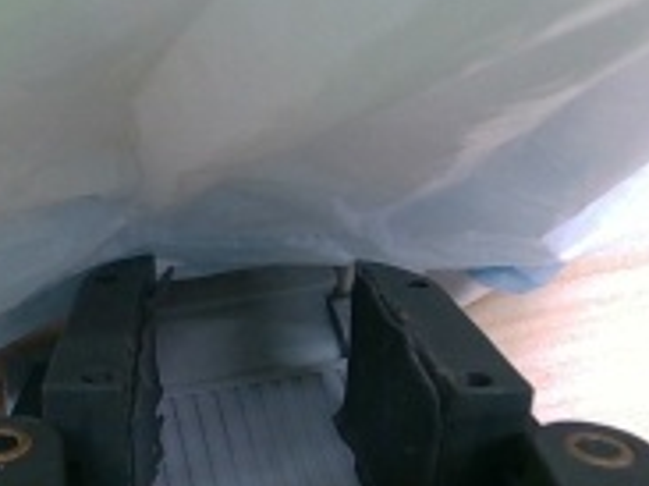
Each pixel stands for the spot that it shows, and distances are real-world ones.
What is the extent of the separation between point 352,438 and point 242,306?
2.7 centimetres

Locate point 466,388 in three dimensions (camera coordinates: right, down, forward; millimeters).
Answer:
(13, 13, 73)

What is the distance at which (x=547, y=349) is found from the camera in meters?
0.144

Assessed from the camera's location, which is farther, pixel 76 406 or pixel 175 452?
pixel 175 452

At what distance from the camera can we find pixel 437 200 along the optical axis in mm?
97

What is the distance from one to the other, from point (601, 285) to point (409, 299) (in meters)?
0.078

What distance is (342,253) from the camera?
0.102 metres

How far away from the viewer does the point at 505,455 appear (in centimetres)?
7.5

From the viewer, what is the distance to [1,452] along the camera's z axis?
6.2 centimetres

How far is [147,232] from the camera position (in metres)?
0.089

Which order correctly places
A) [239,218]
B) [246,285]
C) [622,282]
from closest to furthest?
[239,218] < [246,285] < [622,282]

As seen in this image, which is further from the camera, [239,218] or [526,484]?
[239,218]

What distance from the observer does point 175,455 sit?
3.85 inches

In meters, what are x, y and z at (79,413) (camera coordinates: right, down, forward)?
(-0.023, 0.016, 0.068)

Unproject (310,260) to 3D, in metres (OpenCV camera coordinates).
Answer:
(-0.002, 0.002, 0.102)

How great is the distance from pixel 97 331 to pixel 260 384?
0.111 feet

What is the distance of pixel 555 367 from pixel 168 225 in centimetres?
8.4

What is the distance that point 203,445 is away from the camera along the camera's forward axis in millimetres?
99

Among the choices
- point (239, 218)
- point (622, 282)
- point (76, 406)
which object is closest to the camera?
point (76, 406)

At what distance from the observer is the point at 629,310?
15.6 centimetres

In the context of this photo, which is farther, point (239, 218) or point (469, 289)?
point (469, 289)
